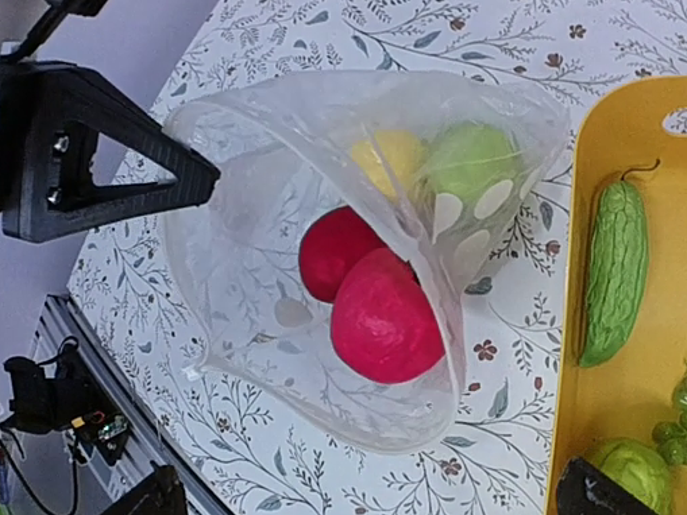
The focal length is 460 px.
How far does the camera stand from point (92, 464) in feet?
1.747

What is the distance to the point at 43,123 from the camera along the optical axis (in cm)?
13.6

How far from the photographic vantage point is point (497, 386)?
1.060 ft

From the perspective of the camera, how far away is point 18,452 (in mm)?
652

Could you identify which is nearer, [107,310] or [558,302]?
[558,302]

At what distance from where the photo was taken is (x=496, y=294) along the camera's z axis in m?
0.338

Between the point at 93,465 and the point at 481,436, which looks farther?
the point at 93,465

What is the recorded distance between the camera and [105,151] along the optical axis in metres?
0.621

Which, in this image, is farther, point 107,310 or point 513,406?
point 107,310

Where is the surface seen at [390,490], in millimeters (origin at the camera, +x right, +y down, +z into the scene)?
(37, 191, 344)

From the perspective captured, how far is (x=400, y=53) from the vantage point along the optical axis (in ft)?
1.390

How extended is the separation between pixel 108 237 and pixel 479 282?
1.668 ft

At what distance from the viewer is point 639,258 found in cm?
25.7

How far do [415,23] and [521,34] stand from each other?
4.42 inches

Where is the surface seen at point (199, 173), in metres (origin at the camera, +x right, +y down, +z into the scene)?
(-0.057, -0.033, 0.173)

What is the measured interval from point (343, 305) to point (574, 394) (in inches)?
6.55

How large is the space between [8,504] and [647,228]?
43.30 inches
